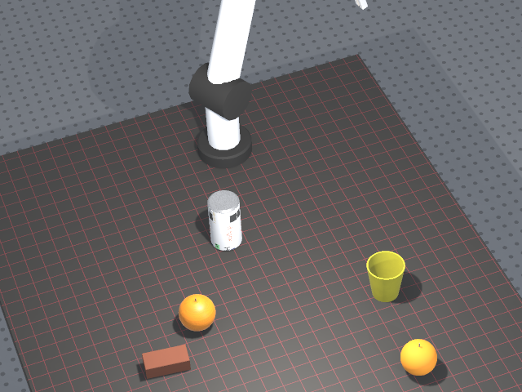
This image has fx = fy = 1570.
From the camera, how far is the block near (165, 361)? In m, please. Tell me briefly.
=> 3.07 metres or so.
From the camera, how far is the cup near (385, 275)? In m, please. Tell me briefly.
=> 3.21 metres or so.
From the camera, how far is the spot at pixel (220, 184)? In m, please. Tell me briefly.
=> 3.45 metres or so.
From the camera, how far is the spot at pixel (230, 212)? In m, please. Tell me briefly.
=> 3.23 metres or so.
